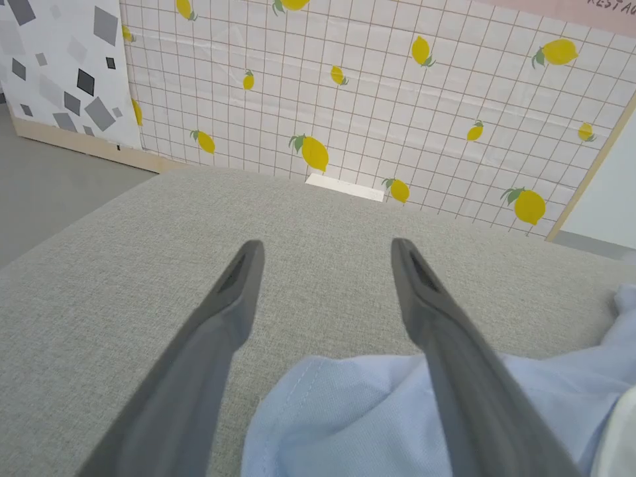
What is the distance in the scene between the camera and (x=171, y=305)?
0.22 m

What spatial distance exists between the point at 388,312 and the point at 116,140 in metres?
1.12

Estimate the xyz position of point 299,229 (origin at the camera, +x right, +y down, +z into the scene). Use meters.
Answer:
(-0.018, -0.010, 0.316)

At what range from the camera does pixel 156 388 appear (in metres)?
0.06

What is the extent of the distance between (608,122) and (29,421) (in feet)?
3.33

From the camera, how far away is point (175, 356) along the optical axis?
0.07 meters

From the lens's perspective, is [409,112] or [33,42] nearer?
[409,112]

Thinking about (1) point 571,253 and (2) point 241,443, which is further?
(1) point 571,253

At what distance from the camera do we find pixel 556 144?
73.4 cm

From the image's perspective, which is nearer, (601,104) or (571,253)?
(571,253)

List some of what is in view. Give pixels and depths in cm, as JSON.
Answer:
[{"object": "lemon-patterned panel", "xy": [388, 99], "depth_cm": 76.7}]

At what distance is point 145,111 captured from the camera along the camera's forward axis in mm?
940

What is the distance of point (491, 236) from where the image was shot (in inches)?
14.69

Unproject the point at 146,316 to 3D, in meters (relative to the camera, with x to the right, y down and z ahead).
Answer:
(-0.114, 0.052, 0.214)

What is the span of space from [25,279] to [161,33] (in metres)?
0.82

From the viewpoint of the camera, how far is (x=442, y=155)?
2.661ft

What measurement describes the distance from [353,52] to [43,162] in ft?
3.53

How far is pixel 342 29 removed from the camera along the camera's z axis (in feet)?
2.32
